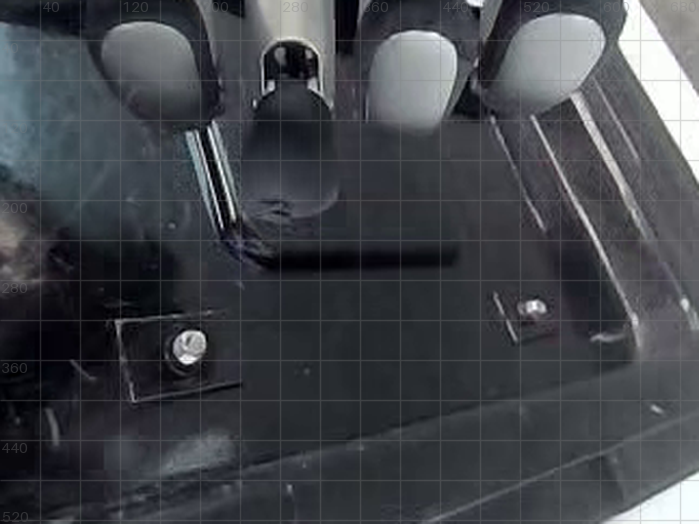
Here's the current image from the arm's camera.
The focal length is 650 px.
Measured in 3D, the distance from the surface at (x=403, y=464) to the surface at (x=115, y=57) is 10 cm.
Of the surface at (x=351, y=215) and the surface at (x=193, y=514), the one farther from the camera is the surface at (x=351, y=215).
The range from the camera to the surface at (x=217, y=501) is 11 cm.
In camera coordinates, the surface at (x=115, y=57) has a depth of 9 cm.
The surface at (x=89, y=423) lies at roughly 12 cm from the camera.
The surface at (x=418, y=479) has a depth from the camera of 14 cm.
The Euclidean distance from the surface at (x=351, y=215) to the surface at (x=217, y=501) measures 10 cm.
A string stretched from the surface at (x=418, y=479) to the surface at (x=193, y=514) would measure 5 cm.
